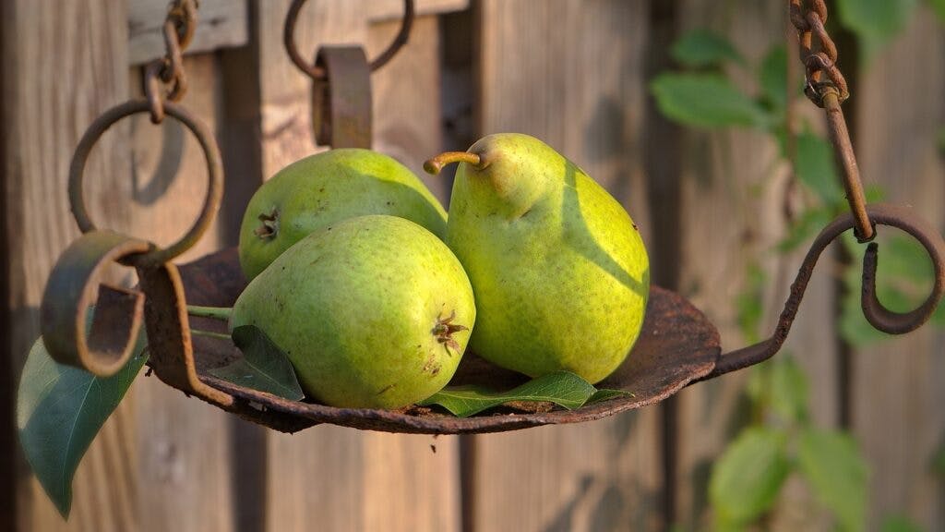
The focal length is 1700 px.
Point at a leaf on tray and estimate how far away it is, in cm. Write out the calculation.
Location: (526, 392)
Edge pixels: (419, 404), (627, 392)
Apparent span = √((627 - 419)² + (404 - 392)²) = 208 px
True span ≈ 7.2 cm
Distance from the camera = focal length × true span / apparent span = 1700 × 7.2 / 208 = 58.8 cm
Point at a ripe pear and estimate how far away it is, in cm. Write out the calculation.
Location: (365, 311)
Edge pixels: (237, 300), (473, 320)
Apparent span = √((473 - 237)² + (320 - 300)²) = 237 px
True span ≈ 8.0 cm
Distance from the camera = focal length × true span / apparent span = 1700 × 8.0 / 237 = 57.4 cm
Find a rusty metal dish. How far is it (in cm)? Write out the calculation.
Location: (640, 374)
Edge pixels: (195, 358), (705, 374)
Apparent span = √((705 - 195)² + (374 - 358)²) = 510 px
True span ≈ 18.6 cm
Distance from the camera = focal length × true span / apparent span = 1700 × 18.6 / 510 = 62.0 cm
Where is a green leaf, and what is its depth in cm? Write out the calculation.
Location: (65, 415)
Edge pixels: (39, 479), (89, 312)
Apparent span = √((89 - 39)² + (479 - 312)²) = 174 px
True span ≈ 6.0 cm
Distance from the camera = focal length × true span / apparent span = 1700 × 6.0 / 174 = 58.6 cm
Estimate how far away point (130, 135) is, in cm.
75.9
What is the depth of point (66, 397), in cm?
58.6
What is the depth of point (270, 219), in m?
0.66
